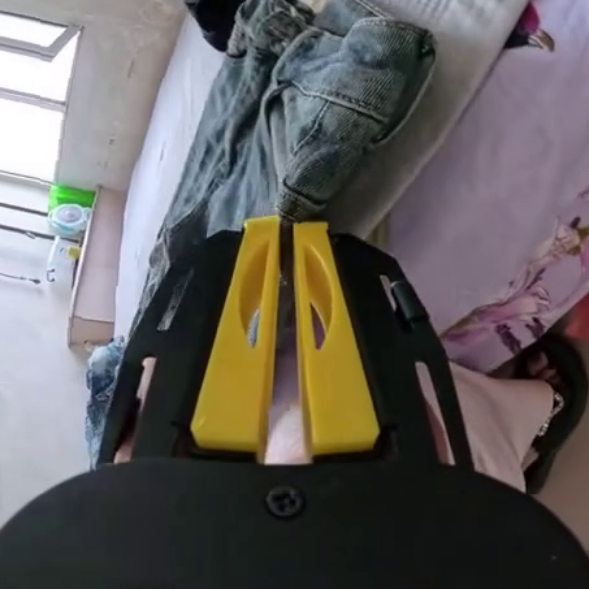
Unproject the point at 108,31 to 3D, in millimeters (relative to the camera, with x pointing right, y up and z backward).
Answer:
(-1098, 1451, -1560)

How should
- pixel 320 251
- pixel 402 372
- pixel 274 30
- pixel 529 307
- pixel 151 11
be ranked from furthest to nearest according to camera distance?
1. pixel 151 11
2. pixel 274 30
3. pixel 529 307
4. pixel 320 251
5. pixel 402 372

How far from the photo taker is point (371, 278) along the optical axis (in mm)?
92

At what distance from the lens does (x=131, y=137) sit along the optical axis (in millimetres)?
2118

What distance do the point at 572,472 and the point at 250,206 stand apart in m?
0.610

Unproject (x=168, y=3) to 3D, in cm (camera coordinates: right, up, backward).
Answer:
(-71.6, 155.9, -149.8)

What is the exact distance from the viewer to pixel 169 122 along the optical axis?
1081 mm

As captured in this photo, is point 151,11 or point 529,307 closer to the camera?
point 529,307

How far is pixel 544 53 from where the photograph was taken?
107mm

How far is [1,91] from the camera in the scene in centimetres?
179.3

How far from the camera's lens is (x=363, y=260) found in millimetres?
97

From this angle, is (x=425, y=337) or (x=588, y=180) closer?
(x=425, y=337)

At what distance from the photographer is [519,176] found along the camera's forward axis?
134mm

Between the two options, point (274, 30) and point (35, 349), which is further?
point (35, 349)

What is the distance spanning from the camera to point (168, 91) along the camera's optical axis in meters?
1.367

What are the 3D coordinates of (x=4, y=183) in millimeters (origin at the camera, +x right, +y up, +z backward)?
(-2339, 761, -2278)

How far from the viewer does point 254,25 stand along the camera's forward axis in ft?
0.989

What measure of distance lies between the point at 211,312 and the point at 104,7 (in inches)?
91.40

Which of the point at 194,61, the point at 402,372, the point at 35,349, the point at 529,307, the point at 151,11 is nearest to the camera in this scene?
the point at 402,372

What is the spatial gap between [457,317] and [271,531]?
0.617ft

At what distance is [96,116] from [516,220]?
253.8 centimetres

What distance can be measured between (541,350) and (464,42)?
0.492 m

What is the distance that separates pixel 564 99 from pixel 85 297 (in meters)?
2.199
